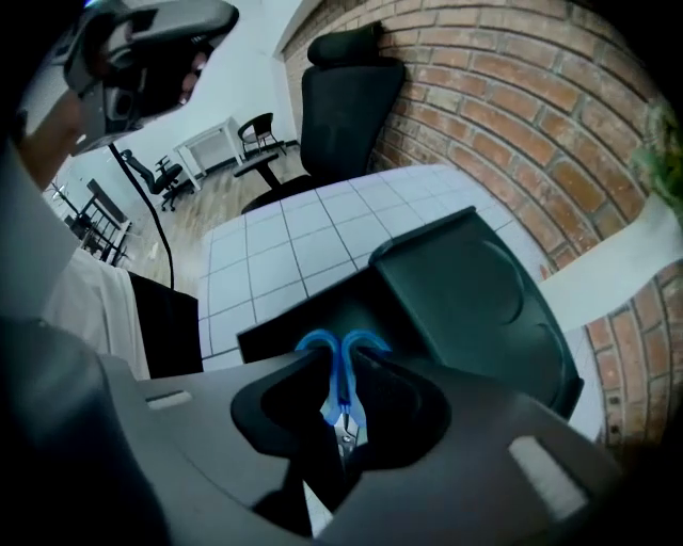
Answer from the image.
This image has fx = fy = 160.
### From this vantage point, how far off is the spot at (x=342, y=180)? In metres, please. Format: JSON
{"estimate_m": 0.649}

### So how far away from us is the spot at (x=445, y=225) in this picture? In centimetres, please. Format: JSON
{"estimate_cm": 13.2}

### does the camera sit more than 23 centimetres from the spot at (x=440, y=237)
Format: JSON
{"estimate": false}

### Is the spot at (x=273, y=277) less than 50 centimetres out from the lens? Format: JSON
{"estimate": true}

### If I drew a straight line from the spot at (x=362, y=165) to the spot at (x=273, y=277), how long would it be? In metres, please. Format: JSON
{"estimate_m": 0.551}

